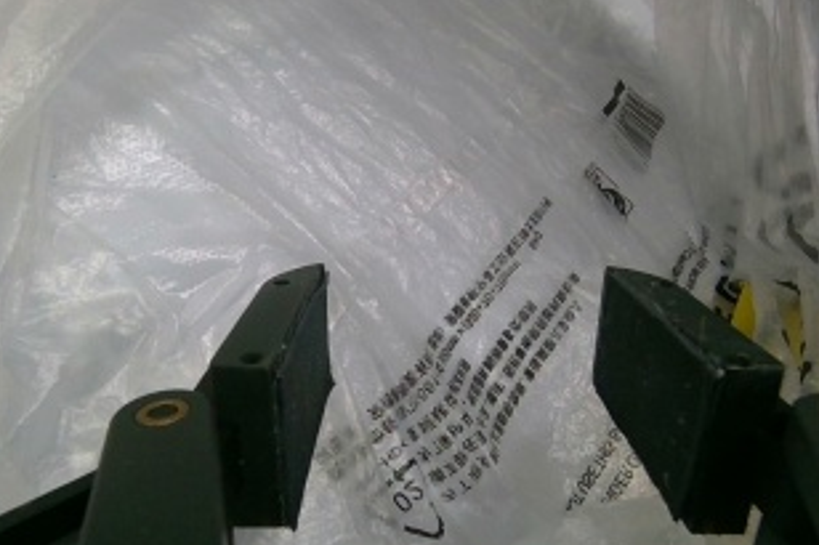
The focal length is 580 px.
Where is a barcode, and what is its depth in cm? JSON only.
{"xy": [631, 110], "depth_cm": 22.1}
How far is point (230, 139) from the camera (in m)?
0.139
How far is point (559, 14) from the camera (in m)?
0.229
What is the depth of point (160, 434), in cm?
6.4
